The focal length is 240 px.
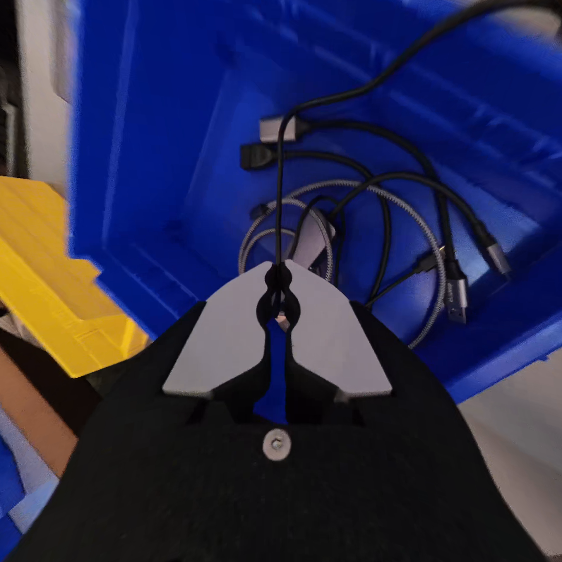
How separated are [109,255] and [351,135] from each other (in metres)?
0.223

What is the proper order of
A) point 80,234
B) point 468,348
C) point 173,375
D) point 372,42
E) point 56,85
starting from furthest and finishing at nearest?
point 56,85
point 80,234
point 468,348
point 372,42
point 173,375

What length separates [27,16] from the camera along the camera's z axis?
273 mm

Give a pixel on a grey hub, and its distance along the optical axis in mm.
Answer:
(316,240), 179 mm

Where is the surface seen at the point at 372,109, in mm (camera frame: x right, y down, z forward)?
(56, -105, 144)

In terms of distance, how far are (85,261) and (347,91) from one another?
0.316 metres

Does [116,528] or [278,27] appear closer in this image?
[116,528]

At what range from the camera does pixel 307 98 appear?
0.175 m

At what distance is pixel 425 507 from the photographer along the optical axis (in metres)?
0.041

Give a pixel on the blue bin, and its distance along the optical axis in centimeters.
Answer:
[152, 152], 18.9 centimeters

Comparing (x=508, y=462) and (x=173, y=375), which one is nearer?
(x=173, y=375)

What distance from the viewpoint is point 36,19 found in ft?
0.878

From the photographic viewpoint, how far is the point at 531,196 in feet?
0.396

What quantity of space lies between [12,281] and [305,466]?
44.6 cm

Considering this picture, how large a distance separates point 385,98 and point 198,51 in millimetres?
138

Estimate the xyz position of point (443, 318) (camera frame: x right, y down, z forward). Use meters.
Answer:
(0.125, 0.029, 0.182)

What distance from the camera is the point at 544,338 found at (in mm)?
119

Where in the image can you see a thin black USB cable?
[279,197]

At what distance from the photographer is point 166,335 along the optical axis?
79mm

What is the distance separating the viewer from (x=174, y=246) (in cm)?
25.4
